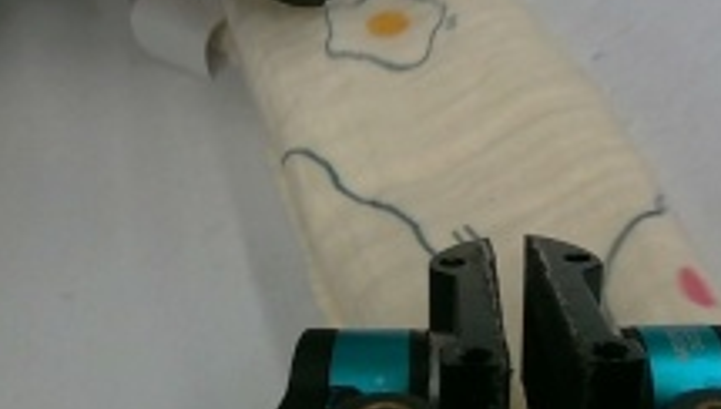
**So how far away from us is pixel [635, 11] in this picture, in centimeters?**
18.6 cm

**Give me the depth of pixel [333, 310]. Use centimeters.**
15.6 cm

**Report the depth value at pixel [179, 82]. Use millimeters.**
233 mm

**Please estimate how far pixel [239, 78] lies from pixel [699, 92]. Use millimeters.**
128 mm

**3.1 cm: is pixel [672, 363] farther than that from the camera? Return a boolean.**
True

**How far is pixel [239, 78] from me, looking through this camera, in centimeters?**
22.4 cm

